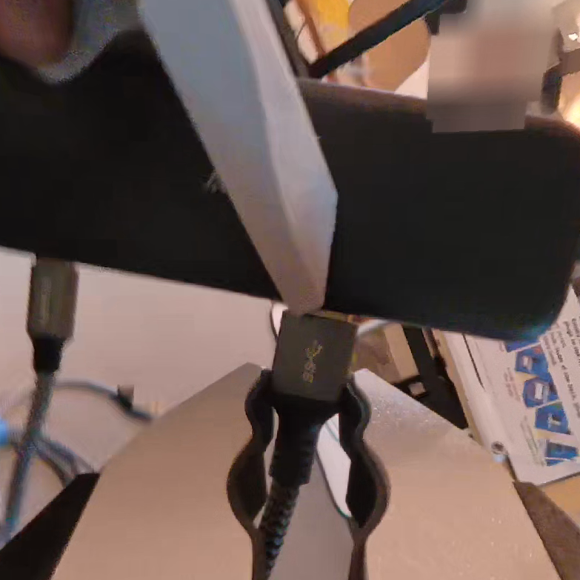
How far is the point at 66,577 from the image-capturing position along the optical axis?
7.1cm

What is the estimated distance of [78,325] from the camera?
1.069ft

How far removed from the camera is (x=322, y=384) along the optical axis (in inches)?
4.77

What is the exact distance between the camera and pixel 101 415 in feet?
1.009

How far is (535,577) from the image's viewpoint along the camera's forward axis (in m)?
0.070
